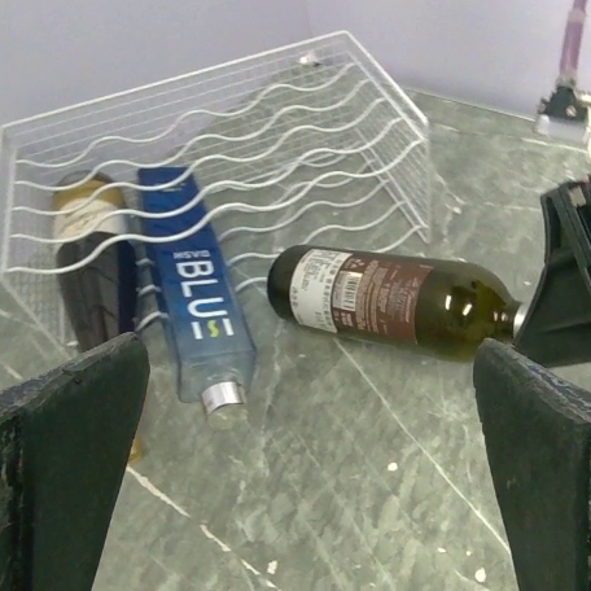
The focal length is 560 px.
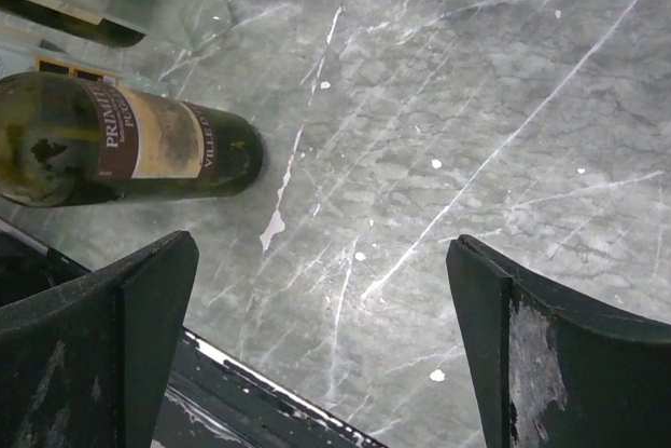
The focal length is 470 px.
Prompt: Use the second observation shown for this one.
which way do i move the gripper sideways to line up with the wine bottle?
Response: left

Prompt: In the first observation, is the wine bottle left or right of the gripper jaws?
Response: right

